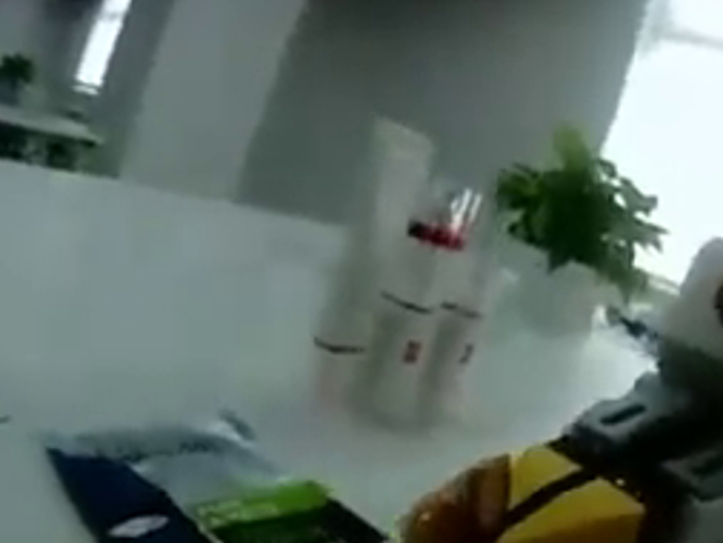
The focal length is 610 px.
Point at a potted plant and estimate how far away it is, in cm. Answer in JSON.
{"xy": [572, 207], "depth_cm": 112.1}
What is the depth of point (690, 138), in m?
2.37
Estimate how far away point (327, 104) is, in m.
3.55
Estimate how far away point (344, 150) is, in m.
3.43
